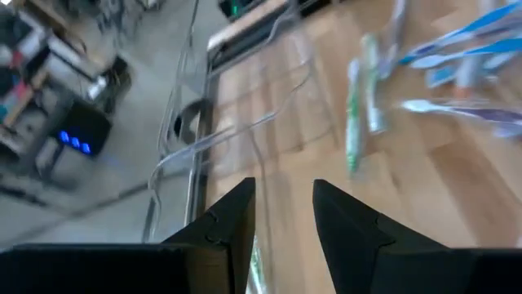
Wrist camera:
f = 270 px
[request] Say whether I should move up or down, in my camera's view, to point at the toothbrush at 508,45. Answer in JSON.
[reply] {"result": "up"}
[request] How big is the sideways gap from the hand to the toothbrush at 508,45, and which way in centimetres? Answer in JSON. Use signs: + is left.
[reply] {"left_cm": -25}
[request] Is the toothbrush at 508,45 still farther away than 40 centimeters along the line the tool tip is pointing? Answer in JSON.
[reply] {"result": false}
